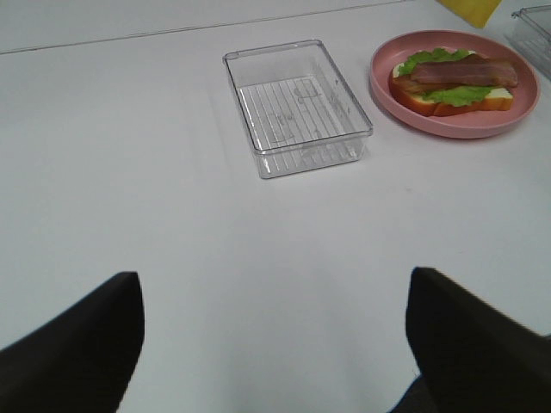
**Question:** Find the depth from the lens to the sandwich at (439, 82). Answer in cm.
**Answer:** 53.1

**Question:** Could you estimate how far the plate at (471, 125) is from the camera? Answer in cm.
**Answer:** 52.3

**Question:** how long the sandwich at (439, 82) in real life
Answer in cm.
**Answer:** 15.9

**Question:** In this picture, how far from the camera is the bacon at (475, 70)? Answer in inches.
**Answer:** 21.3

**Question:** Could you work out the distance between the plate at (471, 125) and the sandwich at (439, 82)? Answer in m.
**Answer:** 0.066

